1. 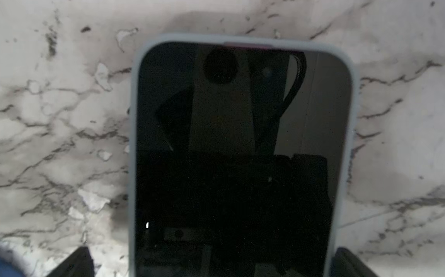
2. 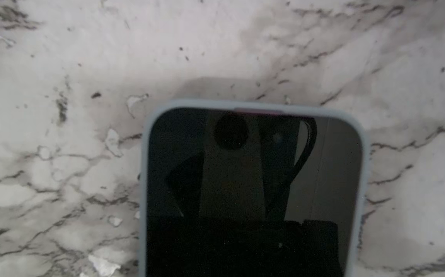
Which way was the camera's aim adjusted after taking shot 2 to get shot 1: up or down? Down.
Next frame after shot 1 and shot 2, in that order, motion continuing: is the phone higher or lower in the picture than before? Lower.
